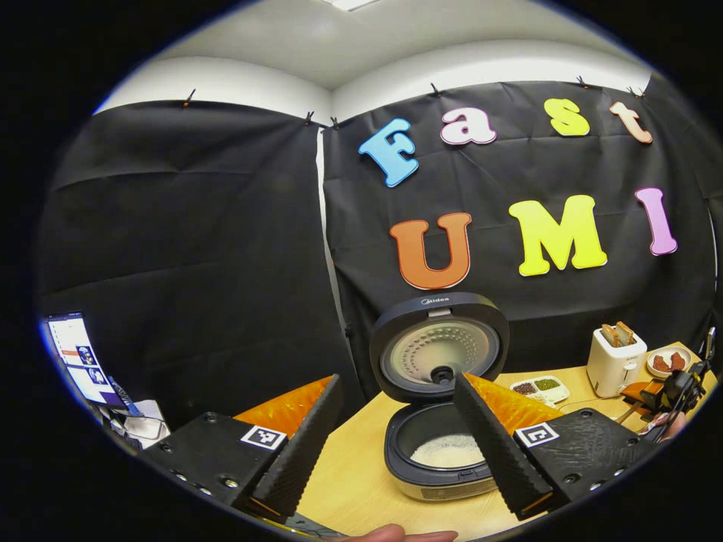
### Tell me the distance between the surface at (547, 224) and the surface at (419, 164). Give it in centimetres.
Somewhere around 58.3 cm.

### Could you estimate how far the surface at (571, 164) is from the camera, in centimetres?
The depth is 53.9 cm.

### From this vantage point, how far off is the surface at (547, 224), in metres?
Approximately 0.624 m.

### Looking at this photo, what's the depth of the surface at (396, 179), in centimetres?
Approximately 95.9 cm.

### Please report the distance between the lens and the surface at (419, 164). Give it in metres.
That's 0.899 m.

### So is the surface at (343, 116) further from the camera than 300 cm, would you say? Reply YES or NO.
NO

